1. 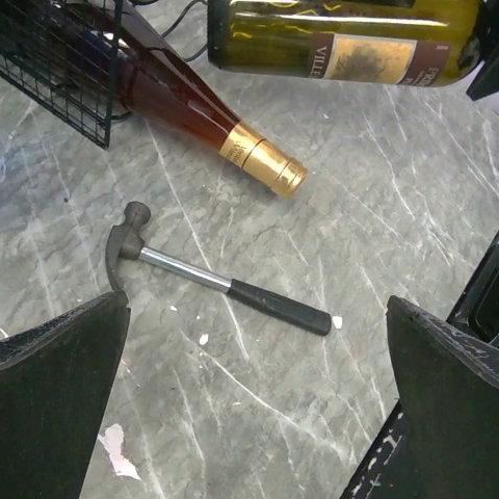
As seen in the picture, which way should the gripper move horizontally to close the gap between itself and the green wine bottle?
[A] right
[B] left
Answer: [A]
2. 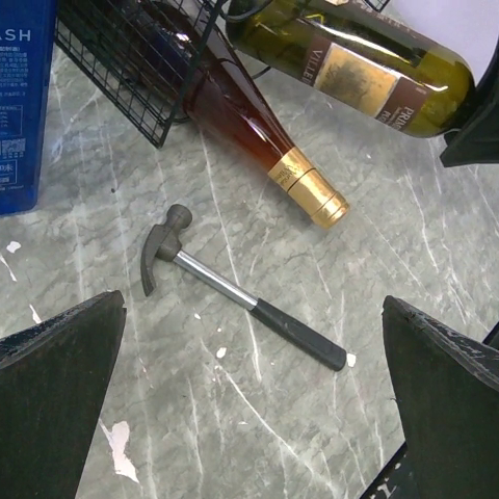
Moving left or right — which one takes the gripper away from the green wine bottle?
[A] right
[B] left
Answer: [B]
